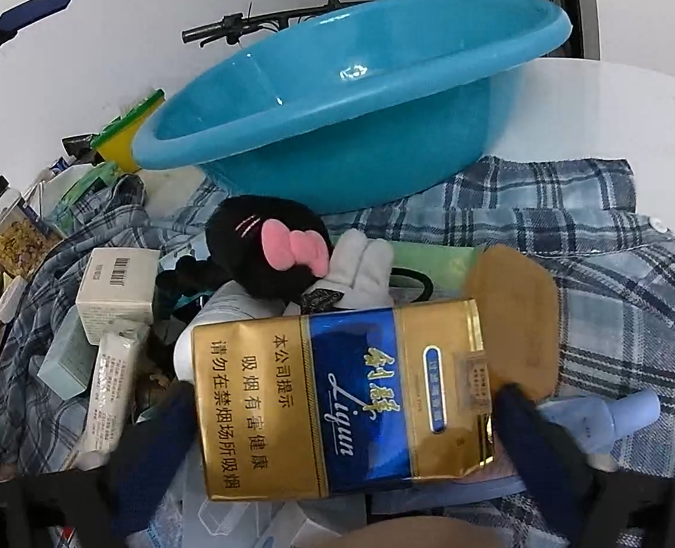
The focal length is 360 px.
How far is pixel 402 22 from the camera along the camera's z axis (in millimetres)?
323

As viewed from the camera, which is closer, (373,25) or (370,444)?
(370,444)

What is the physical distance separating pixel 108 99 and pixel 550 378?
100.9 centimetres

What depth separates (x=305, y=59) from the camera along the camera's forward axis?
14.38 inches

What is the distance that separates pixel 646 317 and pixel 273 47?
0.43 meters

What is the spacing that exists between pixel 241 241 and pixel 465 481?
0.12m

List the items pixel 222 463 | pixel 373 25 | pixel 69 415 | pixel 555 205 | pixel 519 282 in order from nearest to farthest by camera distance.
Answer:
pixel 222 463
pixel 519 282
pixel 555 205
pixel 69 415
pixel 373 25

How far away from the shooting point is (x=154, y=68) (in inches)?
31.87

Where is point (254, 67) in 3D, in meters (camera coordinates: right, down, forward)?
(-0.094, -0.232, 0.353)

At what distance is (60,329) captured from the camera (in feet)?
0.68

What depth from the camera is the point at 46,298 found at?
0.910ft

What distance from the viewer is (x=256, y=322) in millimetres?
99

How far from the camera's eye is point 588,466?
59 millimetres

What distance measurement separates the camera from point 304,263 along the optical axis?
0.14m

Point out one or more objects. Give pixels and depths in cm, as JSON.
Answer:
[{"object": "gold-and-blue cigarette pack", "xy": [340, 395], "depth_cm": 9.5}, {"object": "blue basin", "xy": [346, 106], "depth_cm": 12.4}]

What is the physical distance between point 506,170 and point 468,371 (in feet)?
0.53

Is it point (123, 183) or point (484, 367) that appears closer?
point (484, 367)

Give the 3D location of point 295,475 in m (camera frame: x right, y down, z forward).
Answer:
(-0.011, 0.054, 0.086)
